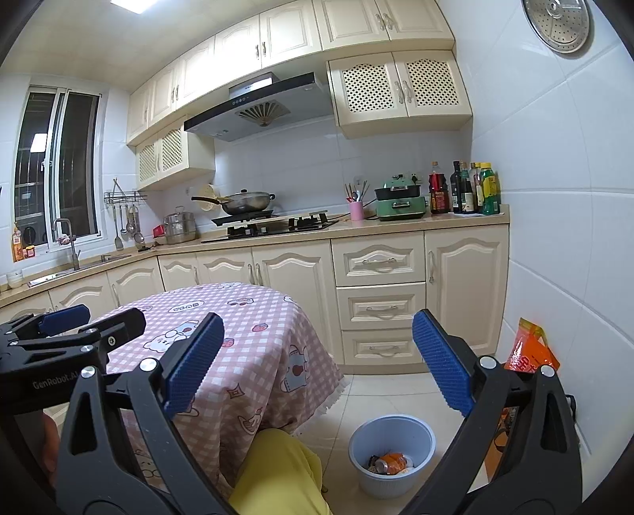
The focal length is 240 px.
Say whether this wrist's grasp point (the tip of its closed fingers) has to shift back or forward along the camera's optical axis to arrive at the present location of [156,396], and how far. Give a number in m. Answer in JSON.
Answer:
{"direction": "back", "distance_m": 0.074}

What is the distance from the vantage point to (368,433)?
57.4 cm

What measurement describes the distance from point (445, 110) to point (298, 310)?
4.084 ft

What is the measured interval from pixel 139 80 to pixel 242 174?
1.48m

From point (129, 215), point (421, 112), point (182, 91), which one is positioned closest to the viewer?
point (421, 112)

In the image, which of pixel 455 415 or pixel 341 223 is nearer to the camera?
pixel 455 415

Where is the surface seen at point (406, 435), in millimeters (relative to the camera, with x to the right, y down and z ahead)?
(283, 615, 568)

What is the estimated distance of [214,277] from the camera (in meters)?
1.29

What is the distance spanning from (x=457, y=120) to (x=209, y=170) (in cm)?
180.1

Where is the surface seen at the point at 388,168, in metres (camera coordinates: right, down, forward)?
(0.441, -0.476, 1.464)

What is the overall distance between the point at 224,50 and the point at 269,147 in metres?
0.83

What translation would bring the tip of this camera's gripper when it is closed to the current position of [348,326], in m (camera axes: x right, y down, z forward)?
(0.140, 0.360, 0.991)

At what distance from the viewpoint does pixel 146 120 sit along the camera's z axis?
4.842 ft

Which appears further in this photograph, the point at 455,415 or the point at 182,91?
the point at 182,91

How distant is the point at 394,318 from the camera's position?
3.444ft

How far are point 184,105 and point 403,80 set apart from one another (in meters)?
1.45

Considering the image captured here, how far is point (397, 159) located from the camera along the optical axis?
1.44 metres

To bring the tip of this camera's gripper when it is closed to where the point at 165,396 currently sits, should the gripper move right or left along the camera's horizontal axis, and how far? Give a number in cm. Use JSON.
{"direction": "left", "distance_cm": 5.6}

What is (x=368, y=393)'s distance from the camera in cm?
101.9

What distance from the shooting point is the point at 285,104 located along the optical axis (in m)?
1.28

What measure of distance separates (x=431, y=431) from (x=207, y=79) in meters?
2.12

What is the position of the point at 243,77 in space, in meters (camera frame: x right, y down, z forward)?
(-0.466, -1.025, 1.202)

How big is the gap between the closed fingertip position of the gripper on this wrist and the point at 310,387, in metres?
0.36

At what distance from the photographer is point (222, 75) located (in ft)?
4.01

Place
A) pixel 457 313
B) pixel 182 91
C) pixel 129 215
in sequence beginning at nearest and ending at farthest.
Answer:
pixel 457 313 < pixel 182 91 < pixel 129 215

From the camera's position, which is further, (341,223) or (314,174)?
(314,174)

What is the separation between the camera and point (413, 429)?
21.71 inches
